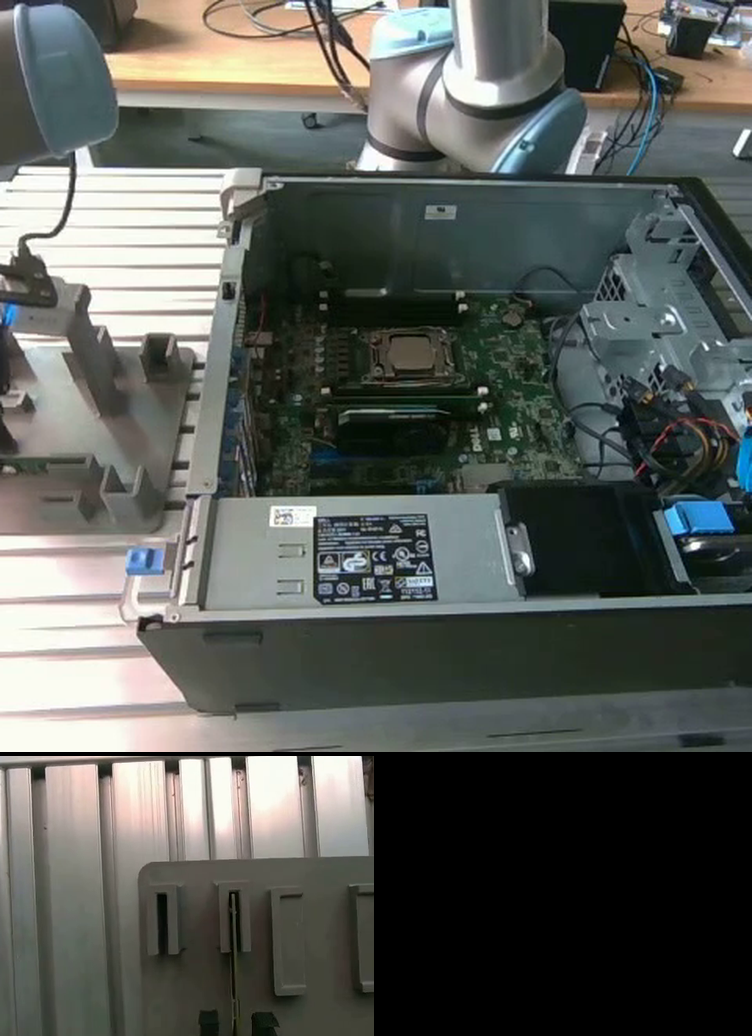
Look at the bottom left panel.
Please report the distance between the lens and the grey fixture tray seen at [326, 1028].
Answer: About 7.2 inches
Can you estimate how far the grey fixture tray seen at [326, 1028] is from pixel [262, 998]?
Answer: About 1.6 inches
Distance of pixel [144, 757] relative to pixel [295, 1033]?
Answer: About 7.2 inches
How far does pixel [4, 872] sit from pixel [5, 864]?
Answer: About 0.2 inches
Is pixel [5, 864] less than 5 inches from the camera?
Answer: No
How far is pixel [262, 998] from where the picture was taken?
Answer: About 7.3 inches
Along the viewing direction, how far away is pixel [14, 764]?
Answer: About 8.1 inches
